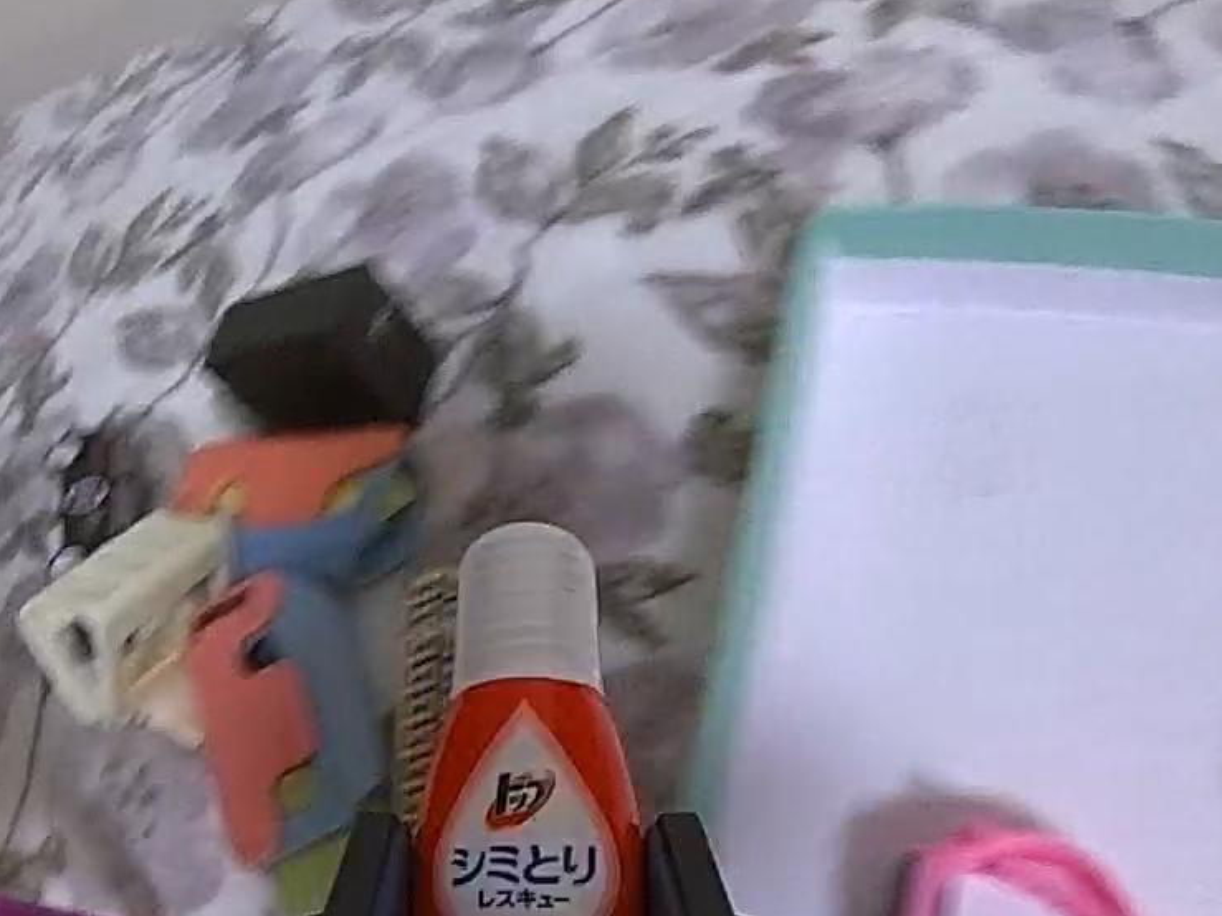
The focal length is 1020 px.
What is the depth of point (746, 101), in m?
0.286
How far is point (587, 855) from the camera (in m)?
0.111
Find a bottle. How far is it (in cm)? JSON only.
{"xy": [528, 898], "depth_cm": 10.8}
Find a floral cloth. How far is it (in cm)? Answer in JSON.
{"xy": [574, 138], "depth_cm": 30.7}
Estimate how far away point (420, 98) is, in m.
0.355
